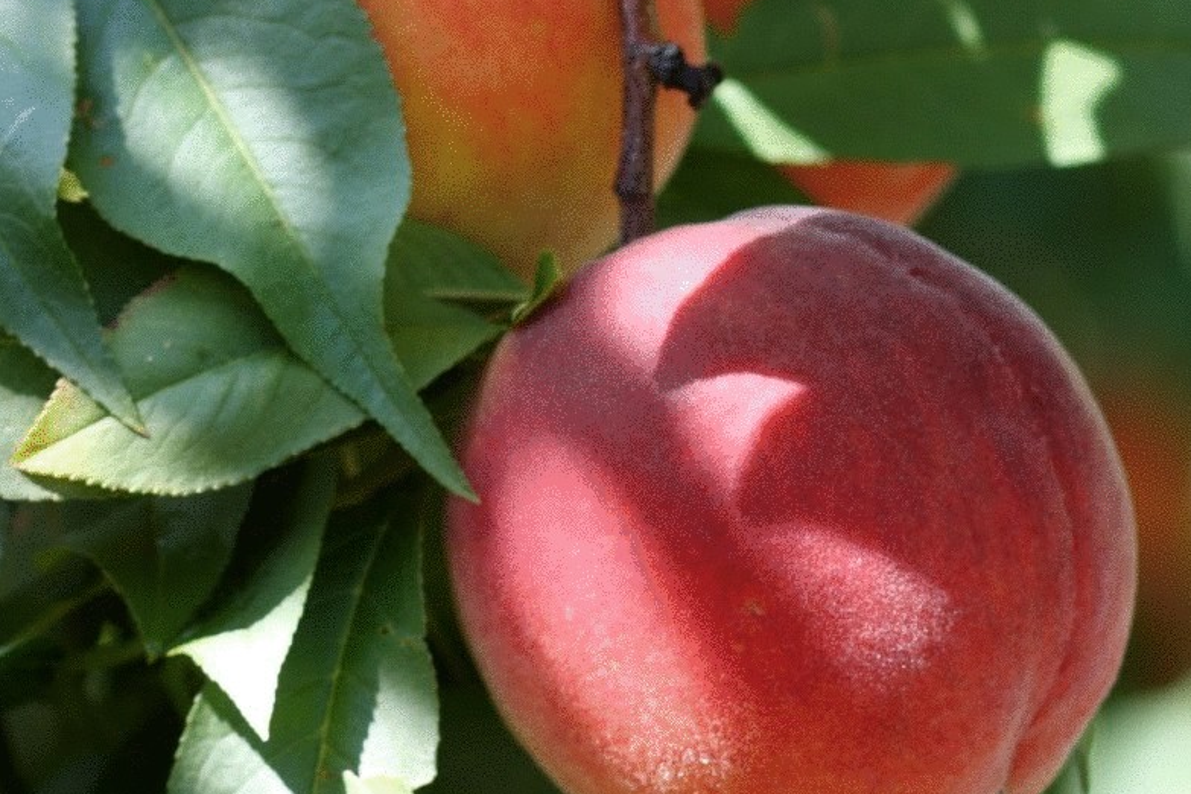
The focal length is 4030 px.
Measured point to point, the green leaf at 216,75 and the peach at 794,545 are three inches apart.
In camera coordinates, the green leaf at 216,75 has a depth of seventeen inches.
